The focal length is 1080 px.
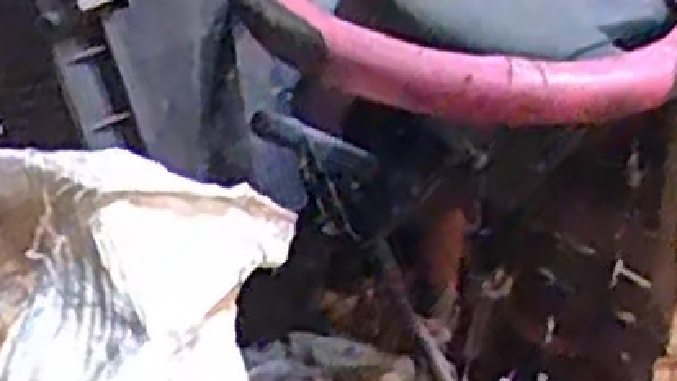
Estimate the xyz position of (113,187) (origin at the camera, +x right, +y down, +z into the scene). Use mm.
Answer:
(-132, -2, 645)

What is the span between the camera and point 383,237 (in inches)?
36.10

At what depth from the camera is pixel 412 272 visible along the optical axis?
3.045 feet

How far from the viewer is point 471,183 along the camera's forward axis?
2.856 feet

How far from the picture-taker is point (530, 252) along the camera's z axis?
988mm

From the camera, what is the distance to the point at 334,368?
89.8cm

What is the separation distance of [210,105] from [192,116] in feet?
0.05

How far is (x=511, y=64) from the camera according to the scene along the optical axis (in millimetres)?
688

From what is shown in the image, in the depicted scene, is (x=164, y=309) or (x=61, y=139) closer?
(x=164, y=309)

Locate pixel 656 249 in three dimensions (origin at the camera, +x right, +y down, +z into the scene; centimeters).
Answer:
(26.7, 5.0, 89.4)

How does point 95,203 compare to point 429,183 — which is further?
point 429,183

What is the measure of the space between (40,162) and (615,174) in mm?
444

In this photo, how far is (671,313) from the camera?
0.93m

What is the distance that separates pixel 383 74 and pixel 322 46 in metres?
0.05

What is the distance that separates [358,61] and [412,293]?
0.973 feet

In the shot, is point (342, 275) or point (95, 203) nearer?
point (95, 203)

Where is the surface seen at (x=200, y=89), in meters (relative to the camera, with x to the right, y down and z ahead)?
(-0.100, -0.074, 0.790)

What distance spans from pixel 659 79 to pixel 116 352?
392mm

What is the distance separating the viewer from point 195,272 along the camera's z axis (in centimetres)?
70.7

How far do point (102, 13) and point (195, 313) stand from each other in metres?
0.21

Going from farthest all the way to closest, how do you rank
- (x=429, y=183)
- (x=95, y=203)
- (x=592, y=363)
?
(x=592, y=363)
(x=429, y=183)
(x=95, y=203)

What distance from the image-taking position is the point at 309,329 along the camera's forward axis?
0.95 m

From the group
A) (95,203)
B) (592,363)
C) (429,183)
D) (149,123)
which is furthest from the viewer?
(592,363)
